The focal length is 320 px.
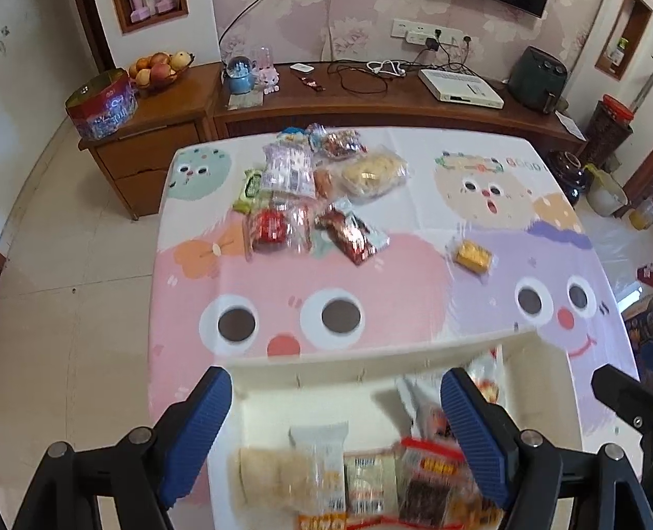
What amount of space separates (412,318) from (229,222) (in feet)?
0.817

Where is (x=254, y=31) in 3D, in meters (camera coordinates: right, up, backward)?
(-0.304, 0.984, -1.050)

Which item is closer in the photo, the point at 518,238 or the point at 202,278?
the point at 202,278

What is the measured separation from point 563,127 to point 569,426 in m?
1.583

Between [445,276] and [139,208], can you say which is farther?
[139,208]

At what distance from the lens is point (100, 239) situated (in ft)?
3.821

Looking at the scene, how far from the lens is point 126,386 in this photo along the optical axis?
2.845 ft

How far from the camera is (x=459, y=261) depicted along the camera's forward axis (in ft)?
1.188

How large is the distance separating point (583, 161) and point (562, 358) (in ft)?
5.664

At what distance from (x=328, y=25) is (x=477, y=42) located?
70.0 cm

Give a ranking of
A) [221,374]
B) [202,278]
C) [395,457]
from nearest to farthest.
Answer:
[221,374], [395,457], [202,278]

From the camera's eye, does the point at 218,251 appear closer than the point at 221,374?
No

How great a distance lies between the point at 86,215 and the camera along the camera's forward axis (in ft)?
4.057

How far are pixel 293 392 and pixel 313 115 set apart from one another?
1019 millimetres

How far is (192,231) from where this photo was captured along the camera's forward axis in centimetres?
38.2

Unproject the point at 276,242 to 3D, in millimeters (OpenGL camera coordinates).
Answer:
(-56, 26, -355)

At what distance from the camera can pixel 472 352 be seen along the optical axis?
0.258 m

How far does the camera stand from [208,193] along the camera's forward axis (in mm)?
415

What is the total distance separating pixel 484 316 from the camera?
0.333 metres

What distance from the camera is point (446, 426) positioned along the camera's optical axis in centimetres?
23.6

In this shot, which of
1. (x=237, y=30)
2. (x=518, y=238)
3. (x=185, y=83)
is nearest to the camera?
(x=518, y=238)

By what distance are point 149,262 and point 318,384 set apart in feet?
3.527

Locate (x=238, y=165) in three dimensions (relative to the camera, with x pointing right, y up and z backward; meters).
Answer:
(-0.129, 0.147, -0.442)
